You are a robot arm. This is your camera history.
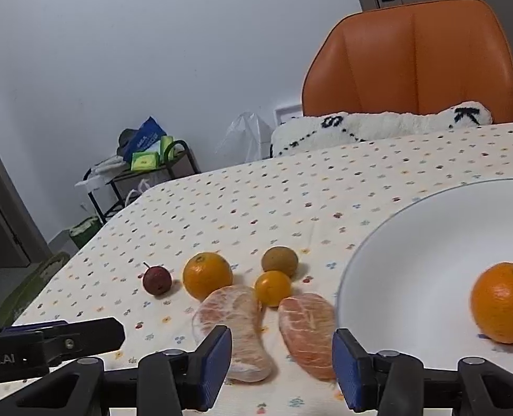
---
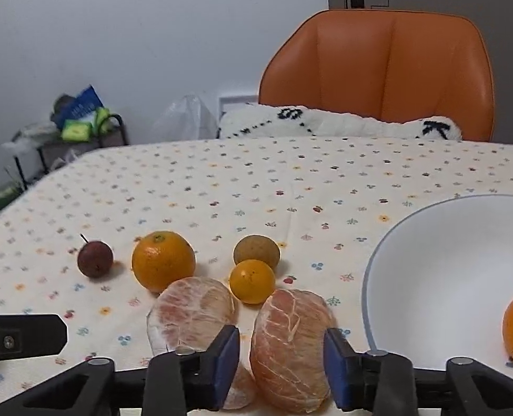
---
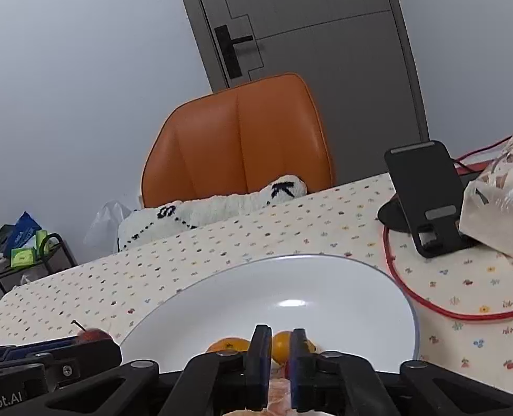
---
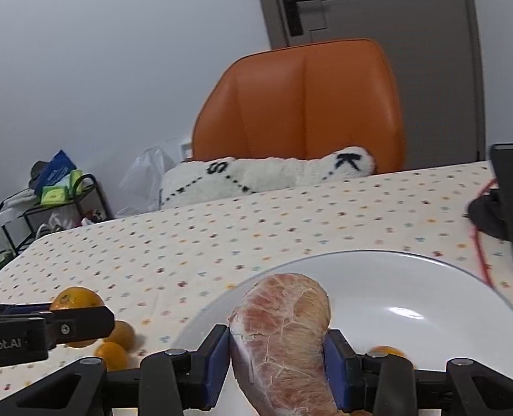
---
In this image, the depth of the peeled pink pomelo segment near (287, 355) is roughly 0.12 metres.
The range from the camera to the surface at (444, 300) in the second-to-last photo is 0.26 metres.
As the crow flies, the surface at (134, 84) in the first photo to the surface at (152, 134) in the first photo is 0.30 metres.
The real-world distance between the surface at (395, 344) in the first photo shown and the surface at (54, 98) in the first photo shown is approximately 2.48 metres.
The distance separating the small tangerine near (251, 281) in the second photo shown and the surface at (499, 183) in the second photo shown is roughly 0.26 metres.
